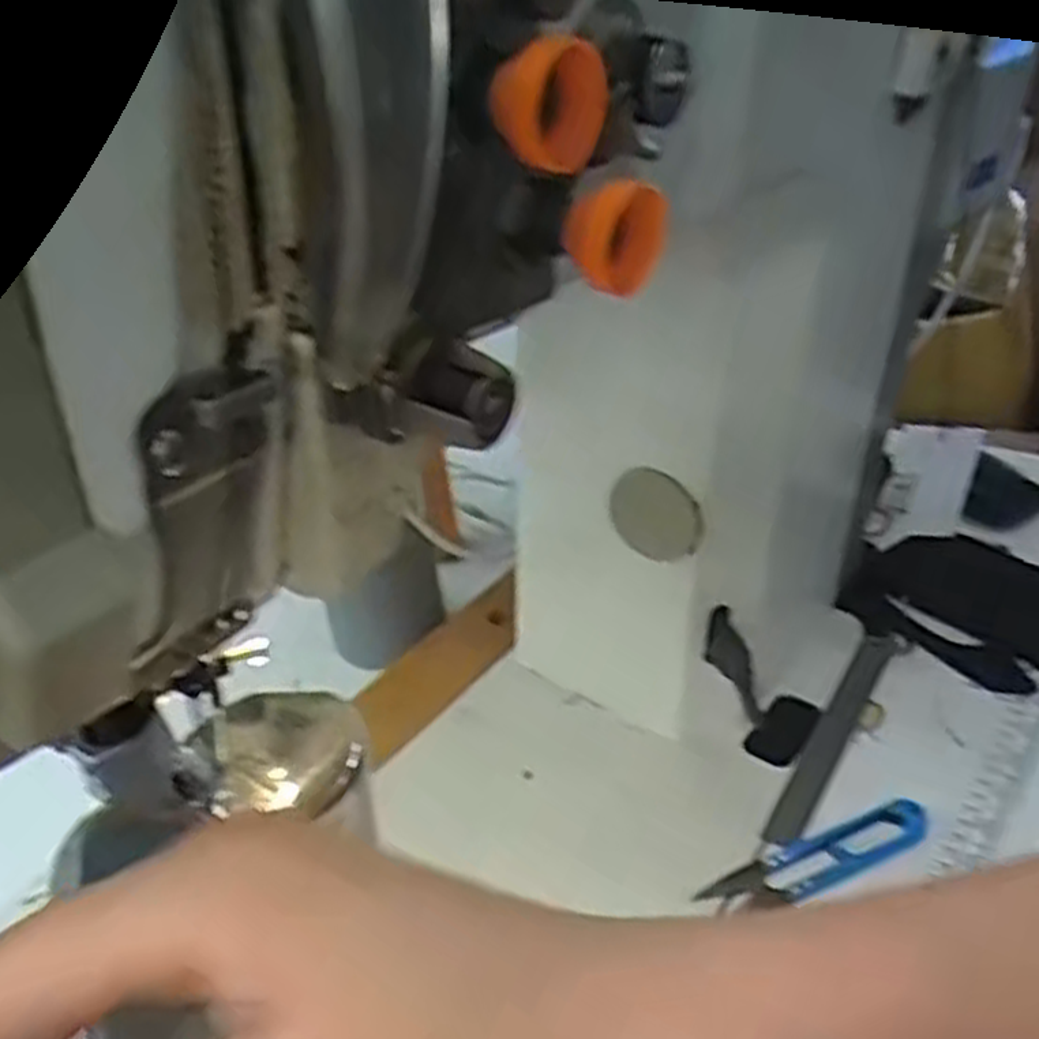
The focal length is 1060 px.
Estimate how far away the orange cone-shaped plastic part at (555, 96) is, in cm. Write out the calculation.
Endpoints: (553, 33), (553, 175)
Real size ≈ 2.6 cm
Size in pixels = 175 - 33 = 142 px
Distance from the camera = focal length · real size / size in pixels = 1060 · 2.6 / 142 = 19.4 cm
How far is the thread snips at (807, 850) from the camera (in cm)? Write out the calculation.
Endpoints: (693, 901), (926, 812)
Real size ≈ 11.3 cm
Size in pixels = √((926 - 693)² + (901 - 812)²) = 249 px
Distance from the camera = focal length · real size / size in pixels = 1060 · 11.3 / 249 = 48.1 cm
